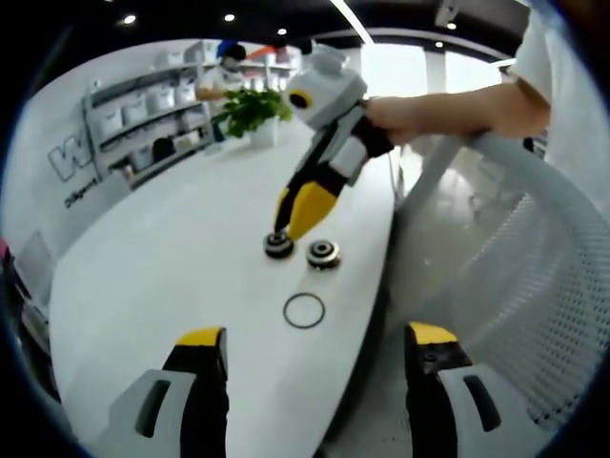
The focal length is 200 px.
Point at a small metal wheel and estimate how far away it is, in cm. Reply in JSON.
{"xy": [322, 252], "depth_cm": 24.5}
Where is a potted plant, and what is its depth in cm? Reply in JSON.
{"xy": [253, 112], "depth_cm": 71.5}
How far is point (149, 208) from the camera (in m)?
0.502
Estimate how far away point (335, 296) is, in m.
0.216
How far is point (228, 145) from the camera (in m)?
1.070
